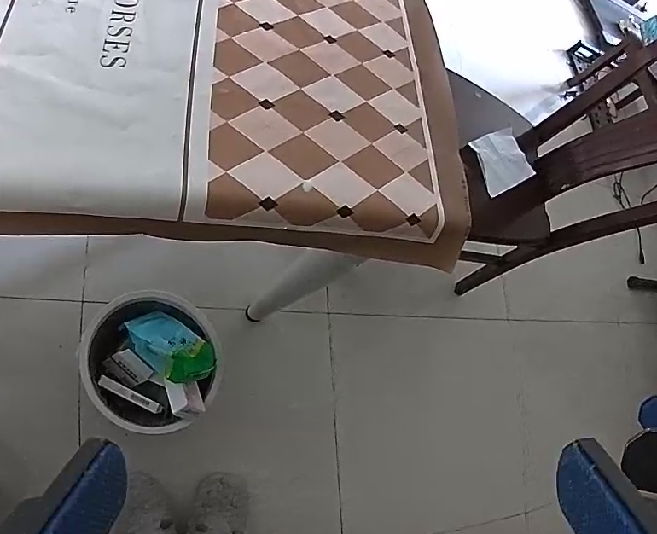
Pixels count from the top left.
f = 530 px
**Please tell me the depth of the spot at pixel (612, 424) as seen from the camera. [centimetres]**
157 cm

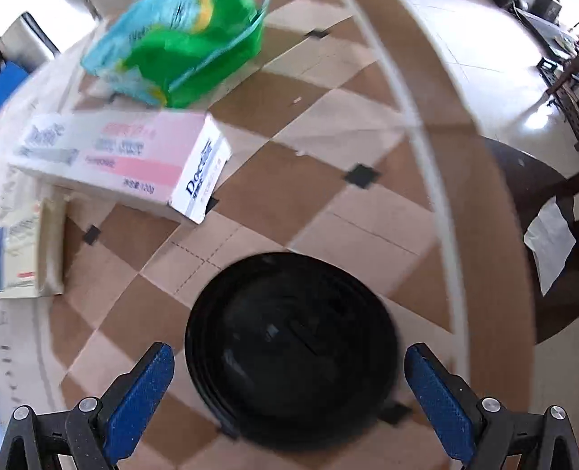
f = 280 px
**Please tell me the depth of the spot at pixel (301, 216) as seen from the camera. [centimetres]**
17 cm

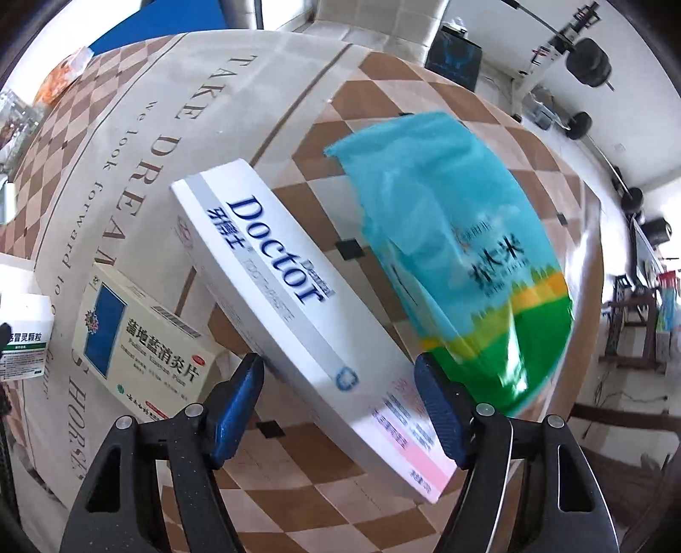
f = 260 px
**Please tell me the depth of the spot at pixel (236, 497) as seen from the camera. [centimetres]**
14 cm

